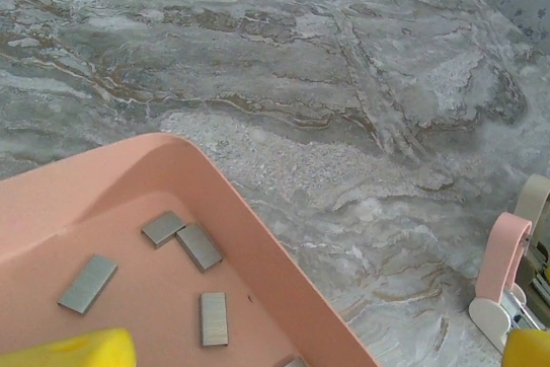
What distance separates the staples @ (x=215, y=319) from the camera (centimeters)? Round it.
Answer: approx. 20 centimeters
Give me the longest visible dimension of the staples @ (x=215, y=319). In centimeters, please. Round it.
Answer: approx. 3 centimeters
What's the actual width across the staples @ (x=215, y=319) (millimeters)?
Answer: approx. 13 millimeters
